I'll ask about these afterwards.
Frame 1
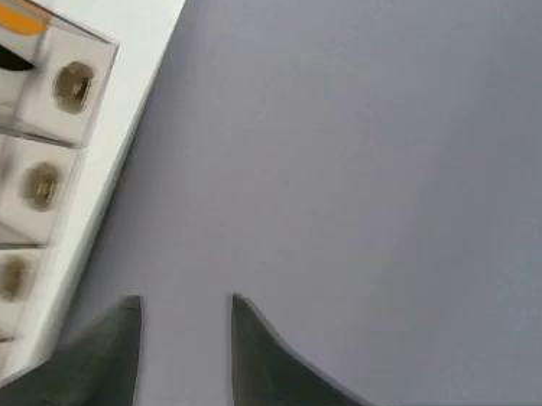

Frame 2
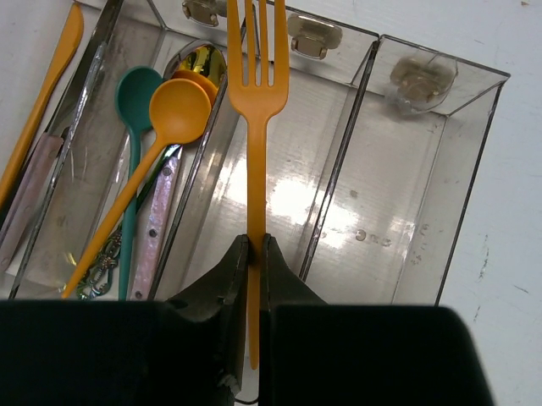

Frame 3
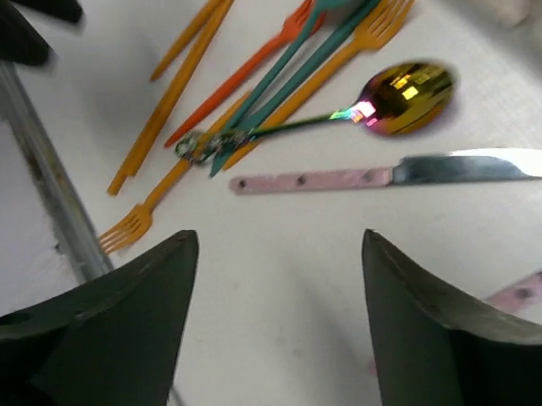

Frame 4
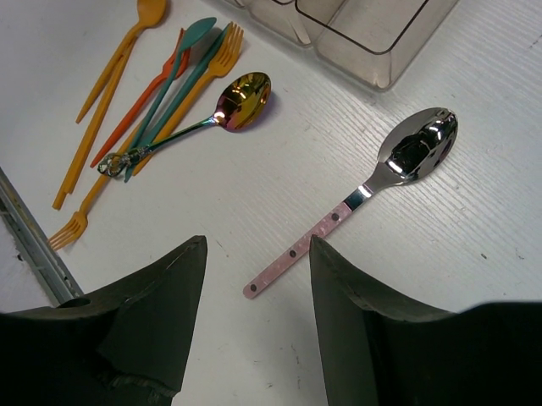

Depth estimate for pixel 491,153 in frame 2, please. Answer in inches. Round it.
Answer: 10 inches
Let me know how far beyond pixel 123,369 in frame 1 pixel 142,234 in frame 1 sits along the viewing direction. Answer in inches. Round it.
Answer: 19 inches
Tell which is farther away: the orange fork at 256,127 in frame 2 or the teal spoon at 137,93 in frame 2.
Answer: The teal spoon
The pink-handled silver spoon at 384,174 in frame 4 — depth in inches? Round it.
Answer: 10 inches
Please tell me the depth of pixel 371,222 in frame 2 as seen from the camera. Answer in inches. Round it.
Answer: 10 inches
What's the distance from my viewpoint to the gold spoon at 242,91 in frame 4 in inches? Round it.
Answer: 11 inches
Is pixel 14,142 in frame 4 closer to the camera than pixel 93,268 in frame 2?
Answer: No
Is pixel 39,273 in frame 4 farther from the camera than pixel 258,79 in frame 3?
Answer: Yes
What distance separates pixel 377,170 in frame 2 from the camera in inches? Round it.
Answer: 10 inches
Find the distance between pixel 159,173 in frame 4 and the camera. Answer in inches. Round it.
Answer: 13 inches
